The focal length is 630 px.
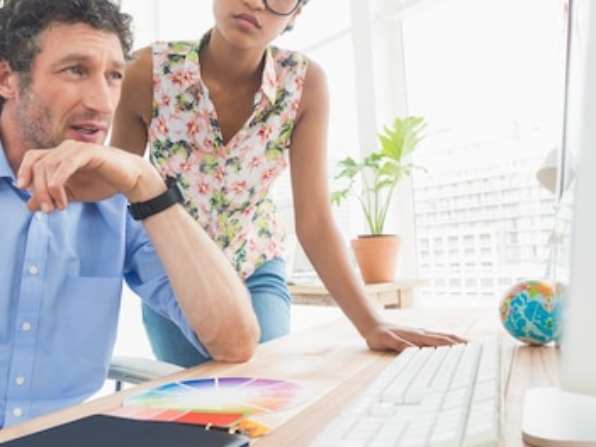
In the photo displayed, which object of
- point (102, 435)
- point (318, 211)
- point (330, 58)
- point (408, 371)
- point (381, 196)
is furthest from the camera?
point (330, 58)

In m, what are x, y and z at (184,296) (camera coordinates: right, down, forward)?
(-0.19, 0.12, 1.02)

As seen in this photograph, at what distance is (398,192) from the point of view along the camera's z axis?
139 inches

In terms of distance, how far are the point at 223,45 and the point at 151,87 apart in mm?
202

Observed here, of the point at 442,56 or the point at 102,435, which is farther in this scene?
the point at 442,56

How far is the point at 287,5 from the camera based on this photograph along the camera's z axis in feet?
4.78

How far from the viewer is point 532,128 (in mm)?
2959

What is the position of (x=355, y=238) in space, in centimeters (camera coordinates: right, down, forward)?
(25, 7, 290)

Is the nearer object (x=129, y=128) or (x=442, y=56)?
(x=129, y=128)

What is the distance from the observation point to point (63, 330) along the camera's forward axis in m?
1.00

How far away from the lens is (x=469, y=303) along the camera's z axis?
3.22 metres

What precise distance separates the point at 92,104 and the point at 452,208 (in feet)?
8.08

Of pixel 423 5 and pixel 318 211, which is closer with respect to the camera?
pixel 318 211

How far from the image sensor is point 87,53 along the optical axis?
1.20 meters

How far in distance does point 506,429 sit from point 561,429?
0.17 feet

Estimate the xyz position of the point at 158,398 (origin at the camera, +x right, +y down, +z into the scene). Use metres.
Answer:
(-0.16, 0.20, 0.70)

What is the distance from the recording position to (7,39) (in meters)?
1.23

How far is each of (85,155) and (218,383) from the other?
1.23ft

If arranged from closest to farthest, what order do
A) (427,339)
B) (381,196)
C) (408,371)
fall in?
(408,371), (427,339), (381,196)

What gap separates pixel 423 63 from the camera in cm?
355

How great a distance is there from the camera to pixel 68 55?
3.91ft

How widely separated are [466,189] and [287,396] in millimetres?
2712

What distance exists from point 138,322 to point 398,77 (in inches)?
85.7
